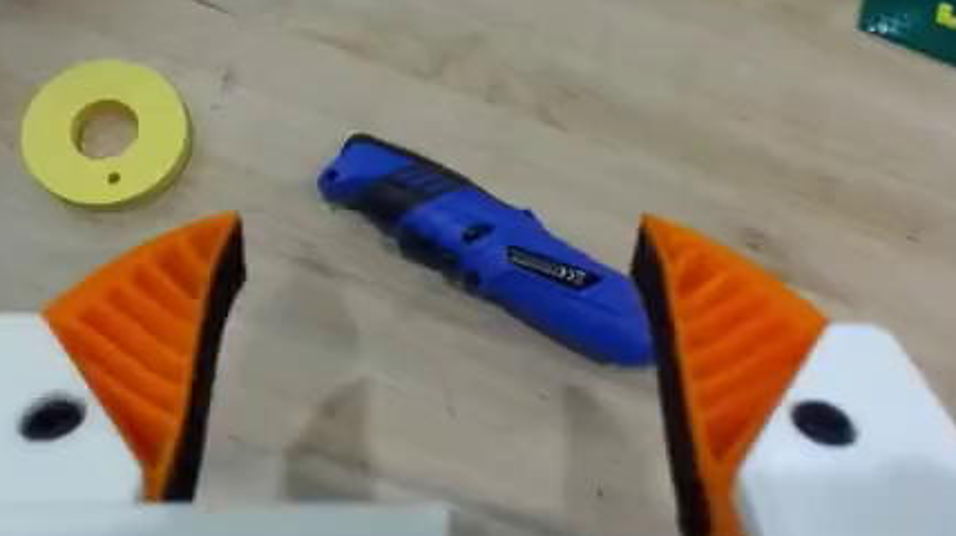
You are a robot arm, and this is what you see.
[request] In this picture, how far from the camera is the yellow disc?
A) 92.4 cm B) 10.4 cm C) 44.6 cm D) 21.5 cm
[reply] C
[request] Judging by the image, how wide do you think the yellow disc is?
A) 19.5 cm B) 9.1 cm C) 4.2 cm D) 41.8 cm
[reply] B
